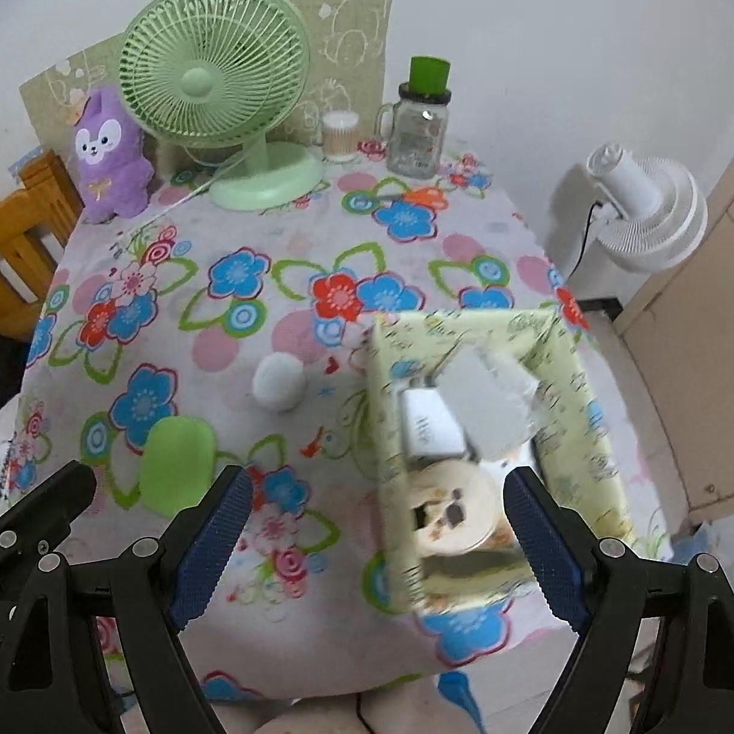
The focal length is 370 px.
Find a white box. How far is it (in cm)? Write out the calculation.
Pixel: (432, 431)
Opposite edges: (429, 387), (437, 459)
Size in pixels = sqrt((437 - 429)**2 + (459 - 387)**2) = 72 px
Actual size ~ 5.9 cm
Depth = focal length * actual size / size in pixels = 370 * 5.9 / 72 = 30.3 cm
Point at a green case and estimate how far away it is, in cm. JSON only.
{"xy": [176, 463], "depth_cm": 28.7}
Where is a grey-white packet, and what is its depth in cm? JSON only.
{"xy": [492, 399], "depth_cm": 25.5}
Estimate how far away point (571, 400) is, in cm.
25.3
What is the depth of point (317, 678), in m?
0.218
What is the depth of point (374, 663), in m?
0.227
